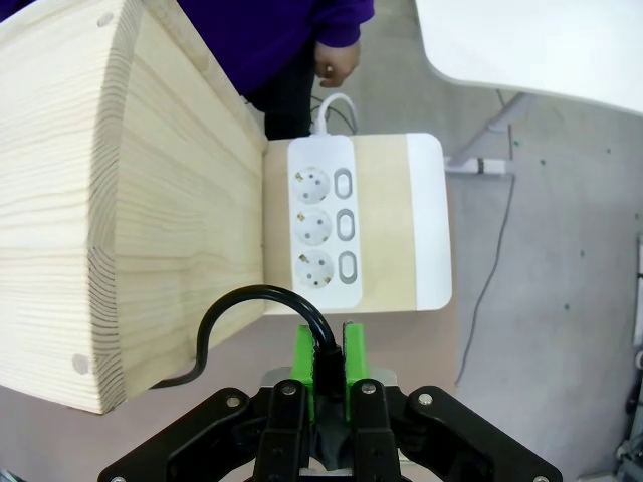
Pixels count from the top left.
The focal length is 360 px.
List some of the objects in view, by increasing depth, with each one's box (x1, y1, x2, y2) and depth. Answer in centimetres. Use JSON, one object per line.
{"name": "wooden box", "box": [0, 0, 418, 413], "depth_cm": 14.7}
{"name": "white power strip", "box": [288, 136, 363, 309], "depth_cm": 35.7}
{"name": "white table", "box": [416, 0, 643, 169], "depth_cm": 44.3}

